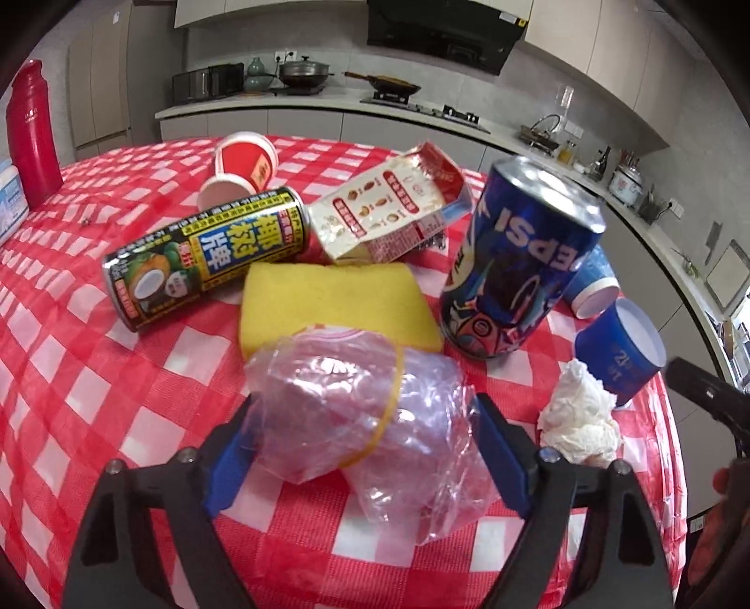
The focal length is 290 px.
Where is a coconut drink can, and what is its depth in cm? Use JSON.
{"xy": [206, 253], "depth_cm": 14.3}
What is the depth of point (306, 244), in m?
0.182
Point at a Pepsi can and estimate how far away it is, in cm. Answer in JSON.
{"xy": [515, 262], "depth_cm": 11.5}
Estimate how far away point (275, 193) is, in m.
0.171
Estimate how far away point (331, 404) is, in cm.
8.5
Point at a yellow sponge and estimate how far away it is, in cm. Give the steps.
Location: (333, 300)
Endpoints: (240, 312), (428, 304)
Apparent size = √((428 - 240)² + (312 - 304)²) = 188 px
Physical size ≈ 10.2 cm
Distance = focal length × physical size / apparent size = 290 × 10.2 / 188 = 15.7 cm
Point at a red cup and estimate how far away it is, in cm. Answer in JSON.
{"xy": [244, 164], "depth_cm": 20.4}
